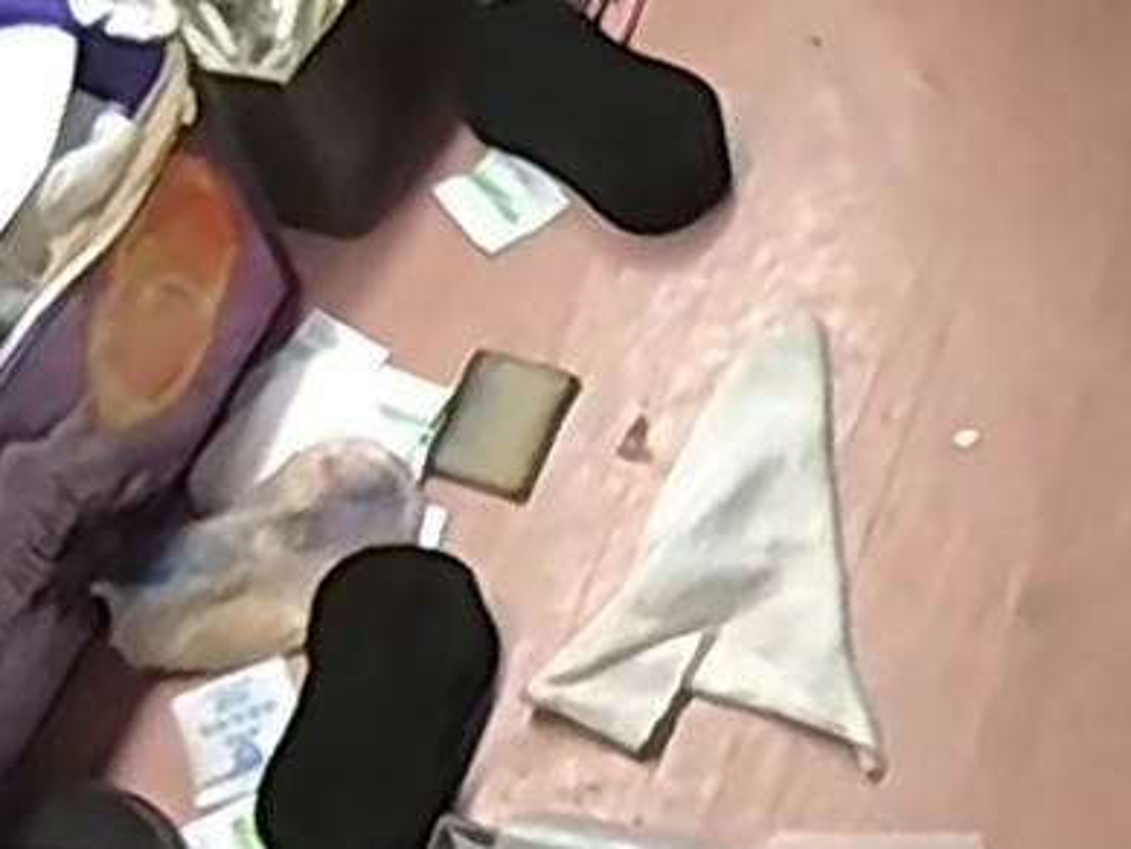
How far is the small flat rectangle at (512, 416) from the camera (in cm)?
78.5
